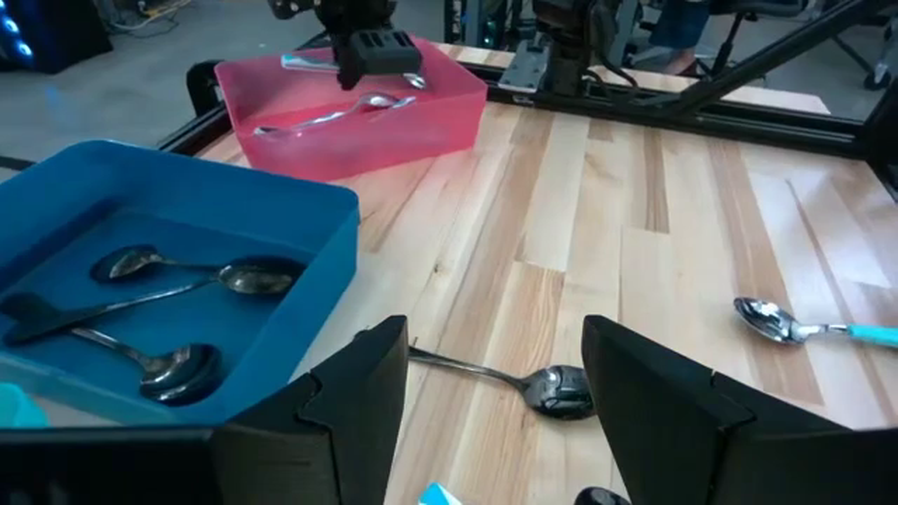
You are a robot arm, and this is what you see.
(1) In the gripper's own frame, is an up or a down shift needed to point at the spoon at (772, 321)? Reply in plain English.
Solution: In the end effector's frame, the vertical direction toward the spoon at (772, 321) is down.
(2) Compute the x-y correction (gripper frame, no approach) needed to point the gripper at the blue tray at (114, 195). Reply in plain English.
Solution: To center the blue tray at (114, 195) on the tool axis, the gripper moves 31.0 cm left and 2.9 cm down.
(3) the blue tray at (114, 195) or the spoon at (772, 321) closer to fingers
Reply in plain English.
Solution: Checking the blue tray at (114, 195) against the spoon at (772, 321), the one nearer my gripper is the spoon.
